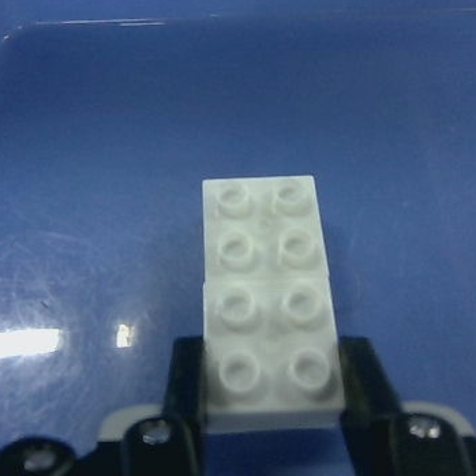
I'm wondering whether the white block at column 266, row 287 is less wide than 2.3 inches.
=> yes
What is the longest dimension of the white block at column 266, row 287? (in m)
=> 0.066
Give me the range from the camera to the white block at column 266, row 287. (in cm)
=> 16.2
